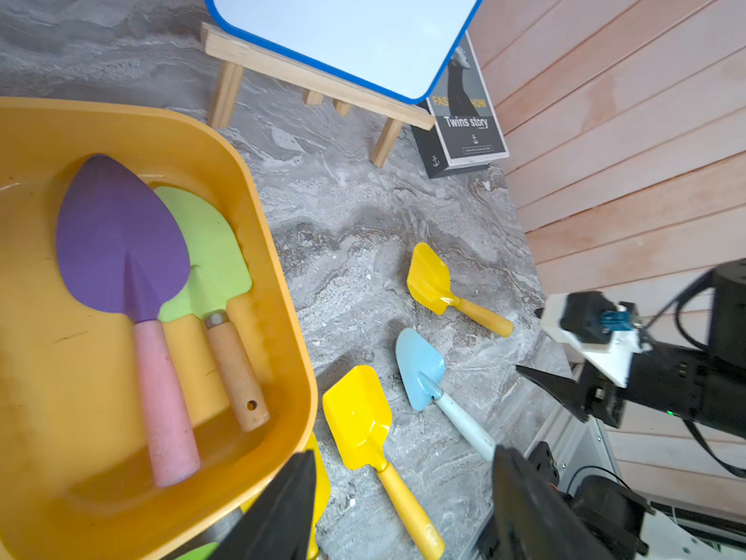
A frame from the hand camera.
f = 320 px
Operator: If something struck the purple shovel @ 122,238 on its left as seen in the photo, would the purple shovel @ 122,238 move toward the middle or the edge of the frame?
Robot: the middle
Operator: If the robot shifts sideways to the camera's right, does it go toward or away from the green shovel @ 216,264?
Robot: away from
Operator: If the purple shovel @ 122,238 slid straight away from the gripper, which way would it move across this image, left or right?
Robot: left
